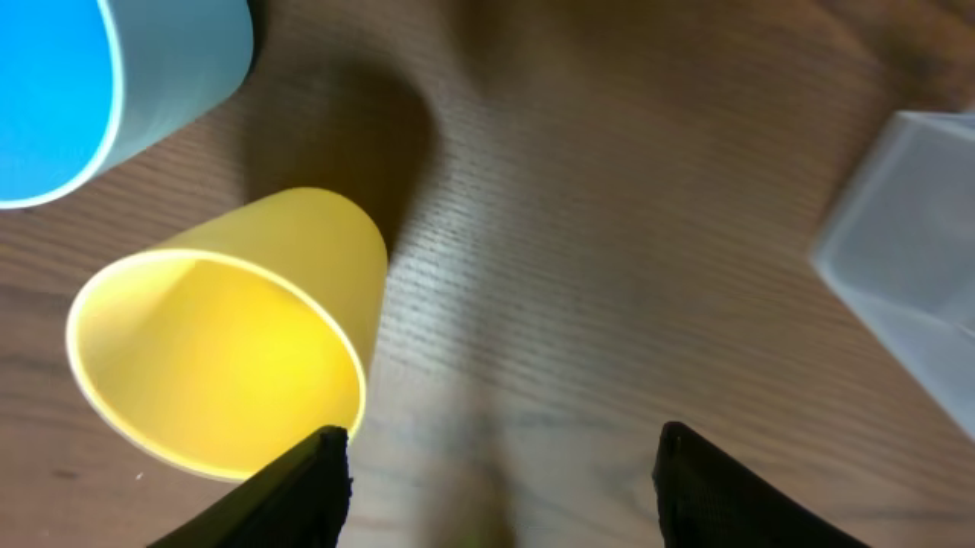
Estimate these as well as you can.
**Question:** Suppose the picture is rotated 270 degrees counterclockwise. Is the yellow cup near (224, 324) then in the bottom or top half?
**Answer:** Top

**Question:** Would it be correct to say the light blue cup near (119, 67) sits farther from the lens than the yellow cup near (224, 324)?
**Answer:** No

